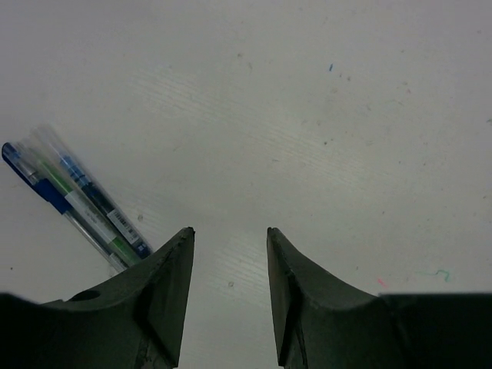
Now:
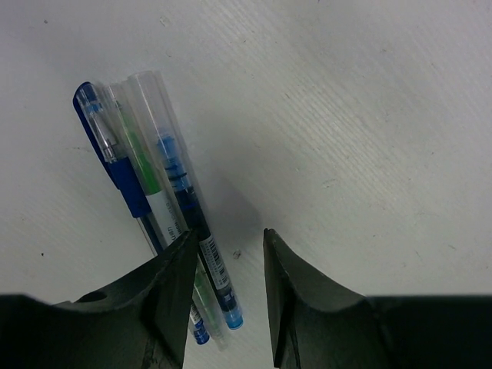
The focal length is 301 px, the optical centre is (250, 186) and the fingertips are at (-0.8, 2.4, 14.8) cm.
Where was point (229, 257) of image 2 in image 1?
[135, 221]
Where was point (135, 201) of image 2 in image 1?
[58, 202]
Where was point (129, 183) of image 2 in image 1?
[51, 192]
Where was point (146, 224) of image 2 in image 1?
[73, 217]
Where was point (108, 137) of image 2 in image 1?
[30, 169]
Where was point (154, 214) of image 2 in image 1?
[73, 206]
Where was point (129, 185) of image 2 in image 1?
[51, 193]
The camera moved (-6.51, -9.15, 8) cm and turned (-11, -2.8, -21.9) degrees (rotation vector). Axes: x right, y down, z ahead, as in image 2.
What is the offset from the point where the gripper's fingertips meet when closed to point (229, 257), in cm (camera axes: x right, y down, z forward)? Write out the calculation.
In image 1: (135, 221)
Lens distortion: small
Without the rotation = (135, 221) rotated by (11, 2.8, 21.9) degrees = (156, 122)
Parallax in y = 122 - 257 = -135 px
Pixels from centre = 122 - 186 = -64 px
Depth = (focal length · move down - pixels from centre · move ahead) / parallax = (301 · (-9.15) - (-64) · 8) / (-135) = (-2754.15 - (-512)) / (-135) = -2242.15 / (-135) = 16.6 cm
Right of the camera = (x - centre x) · depth / focal length = (229 - 250) · 16.6 / 301 = -1.2 cm
Down from the camera = (y - centre y) · depth / focal length = (257 - 186) · 16.6 / 301 = 3.9 cm
Offset = (right, down, depth) - fingertips = (-1.2, 3.9, 16.6) - (-0.8, 2.4, 14.8) = (-0.4, 1.5, 1.8) cm
Is that point where the fingertips would close? no
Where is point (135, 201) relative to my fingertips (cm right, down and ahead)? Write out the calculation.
In image 1: (58, 202)
Lens distortion: small
Without the rotation = (58, 202) rotated by (11, 2.8, 21.9) degrees = (91, 75)
Parallax in y = 75 - 201 = -126 px
Pixels from centre = 75 - 186 = -111 px
Depth = (focal length · move down - pixels from centre · move ahead) / parallax = (301 · (-9.15) - (-111) · 8) / (-126) = (-2754.15 - (-888)) / (-126) = -1866.15 / (-126) = 14.8 cm
Right of the camera = (x - centre x) · depth / focal length = (135 - 250) · 14.8 / 301 = -5.7 cm
Down from the camera = (y - centre y) · depth / focal length = (201 - 186) · 14.8 / 301 = 0.7 cm
Offset = (right, down, depth) - fingertips = (-5.7, 0.7, 14.8) - (-0.8, 2.4, 14.8) = (-4.9, -1.7, 0.0) cm
Is that point where the fingertips would close? maybe
